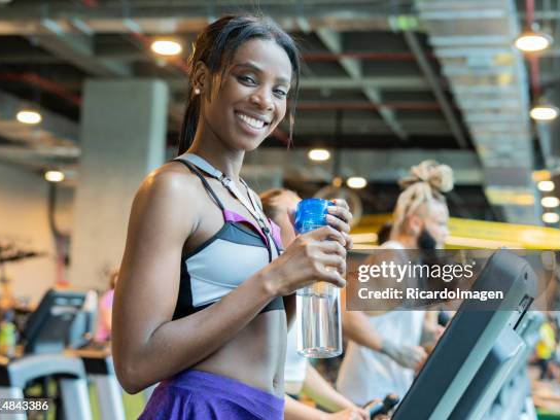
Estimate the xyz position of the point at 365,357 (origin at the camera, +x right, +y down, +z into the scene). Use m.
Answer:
(0.29, 0.51, 3.08)

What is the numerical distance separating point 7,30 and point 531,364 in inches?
308

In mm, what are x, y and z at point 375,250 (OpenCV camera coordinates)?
(156, 66, 1470)

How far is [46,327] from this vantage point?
5.51 m

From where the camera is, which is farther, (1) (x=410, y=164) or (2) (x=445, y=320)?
(1) (x=410, y=164)

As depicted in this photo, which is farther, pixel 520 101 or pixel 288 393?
pixel 520 101

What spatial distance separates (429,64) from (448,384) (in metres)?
10.0

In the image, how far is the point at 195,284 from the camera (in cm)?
114

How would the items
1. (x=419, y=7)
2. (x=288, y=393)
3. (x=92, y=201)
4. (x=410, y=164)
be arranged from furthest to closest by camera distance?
(x=410, y=164), (x=92, y=201), (x=419, y=7), (x=288, y=393)

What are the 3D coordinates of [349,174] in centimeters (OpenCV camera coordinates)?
(128, -66, 1663)

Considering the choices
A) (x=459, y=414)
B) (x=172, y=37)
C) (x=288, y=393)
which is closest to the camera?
(x=459, y=414)

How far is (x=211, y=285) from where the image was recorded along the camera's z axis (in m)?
1.15

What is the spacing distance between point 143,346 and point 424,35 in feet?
30.5

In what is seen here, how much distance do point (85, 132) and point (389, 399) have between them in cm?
972

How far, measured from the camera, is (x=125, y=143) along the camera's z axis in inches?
433

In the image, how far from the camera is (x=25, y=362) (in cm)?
342

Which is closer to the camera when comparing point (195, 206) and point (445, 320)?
point (195, 206)

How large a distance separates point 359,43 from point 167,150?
21.4 feet

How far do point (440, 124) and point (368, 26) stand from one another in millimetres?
6864

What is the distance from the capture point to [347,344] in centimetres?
348

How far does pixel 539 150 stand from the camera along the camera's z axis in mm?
16873

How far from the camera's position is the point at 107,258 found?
10.8 meters

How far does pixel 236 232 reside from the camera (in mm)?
1169
